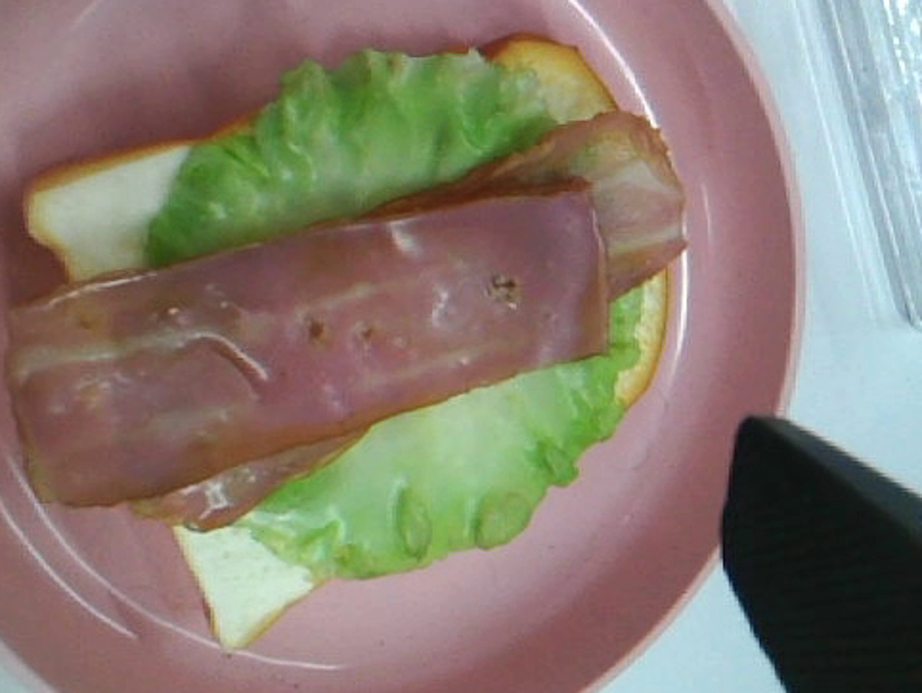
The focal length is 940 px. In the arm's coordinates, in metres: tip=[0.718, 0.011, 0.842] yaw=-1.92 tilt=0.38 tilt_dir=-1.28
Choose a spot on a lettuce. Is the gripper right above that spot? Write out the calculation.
Lettuce: pixel (452, 475)
Going straight down, the gripper lands at: (236, 352)
Error right in the image ≈ 0.049 m
Error up in the image ≈ -0.033 m
Image right, in the arm's axes = (cos(yaw), sin(yaw)) = (cos(-1.92), sin(-1.92)) = (-0.342, -0.940)
Image up, in the arm's axes = (-sin(yaw), cos(yaw)) = (0.940, -0.342)
Move = error right × image right + error up × image up = 0.049 × (-0.342, -0.940) + (-0.033) × (0.940, -0.342) = (-0.048, -0.035) m
Target = tip + move = (0.718, 0.011) + (-0.048, -0.035) = (0.670, -0.024) m
Length of the move = √((-0.048)² + (-0.035)²) = 0.059 m
Lined up (within 0.02 m)? 0.059 ≥ 0.02, so no
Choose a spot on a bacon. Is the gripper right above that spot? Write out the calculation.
Bacon: pixel (153, 380)
Going straight down, the gripper lands at: (236, 352)
Error right in the image ≈ -0.016 m
Error up in the image ≈ -0.005 m
Image right, in the arm's axes = (cos(yaw), sin(yaw)) = (cos(-1.92), sin(-1.92)) = (-0.342, -0.940)
Image up, in the arm's axes = (-sin(yaw), cos(yaw)) = (0.940, -0.342)
Move = error right × image right + error up × image up = -0.016 × (-0.342, -0.940) + (-0.005) × (0.940, -0.342) = (0.001, 0.017) m
Target = tip + move = (0.718, 0.011) + (0.001, 0.017) = (0.719, 0.028) m
Length of the move = √(0.001² + 0.017²) = 0.017 m
Lined up (within 0.02 m)? 0.017 < 0.02, so yes
